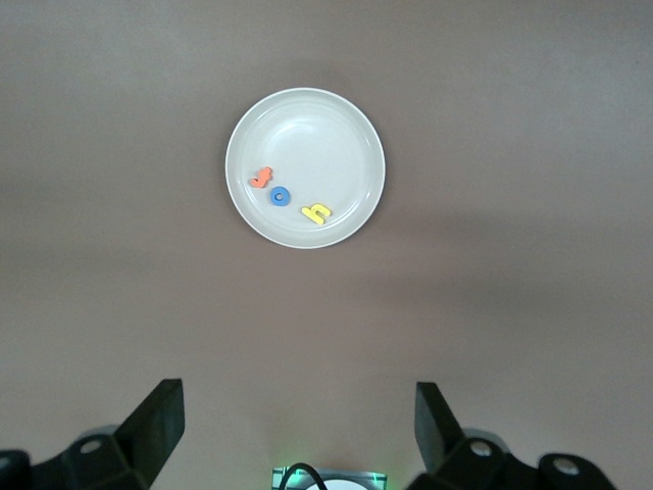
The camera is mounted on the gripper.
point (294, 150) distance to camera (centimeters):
50
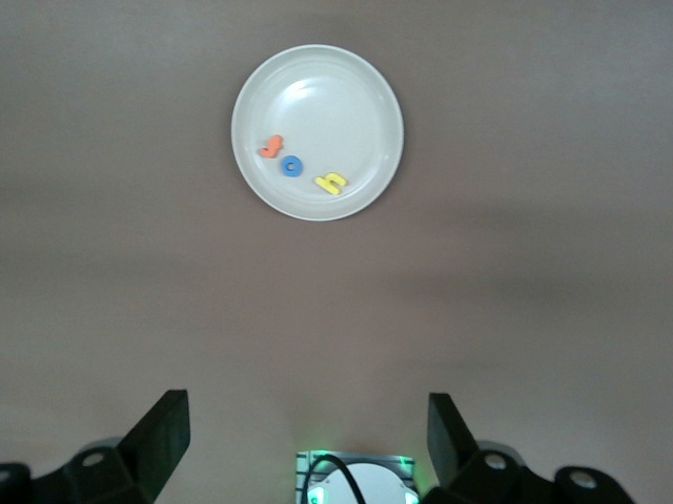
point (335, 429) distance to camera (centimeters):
65
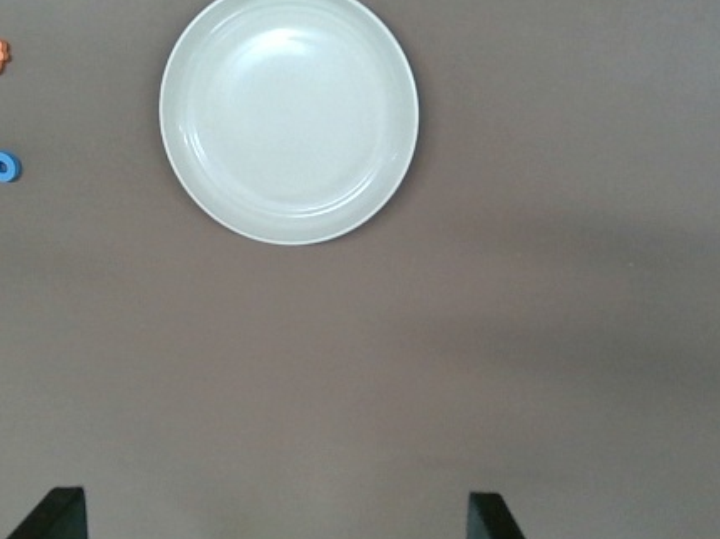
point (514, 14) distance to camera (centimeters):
49
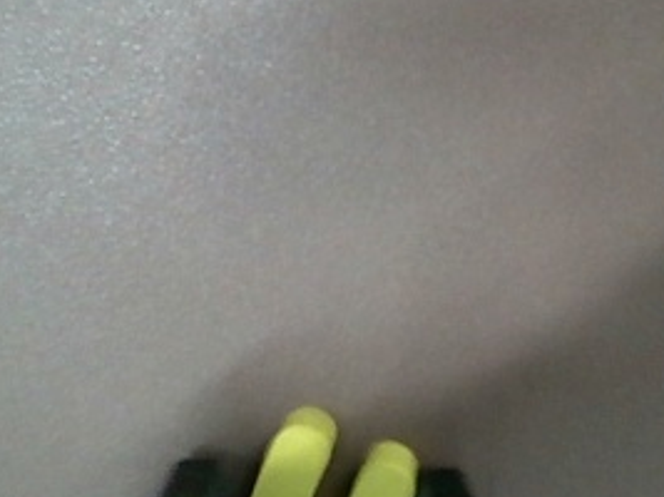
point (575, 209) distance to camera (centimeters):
14
